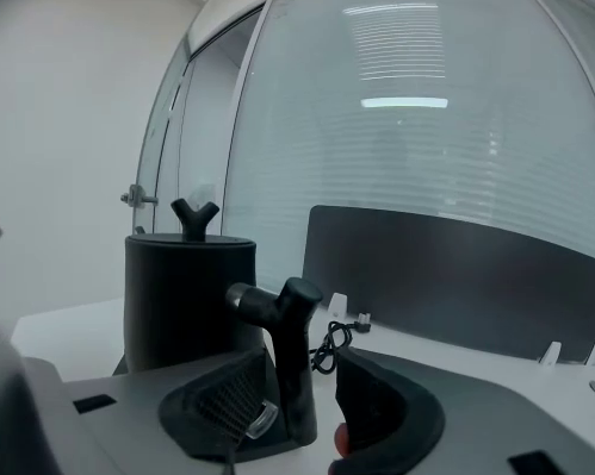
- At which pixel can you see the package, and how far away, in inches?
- I don't see the package anywhere in the frame.
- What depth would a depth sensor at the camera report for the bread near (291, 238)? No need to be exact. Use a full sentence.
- I don't see the bread anywhere in the frame.
- What distance separates the spot at (365, 169) from the dark partition near (457, 281)? No need to be exact. Use a full sentence.
- The 3D distance between the spot at (365, 169) and the dark partition near (457, 281) comes to 12 in.
- From where this photo was taken, how far away is the spot at (352, 242)? No need to be exact. Use a full sentence.
- The estimated depth of the spot at (352, 242) from the camera is 15 in.
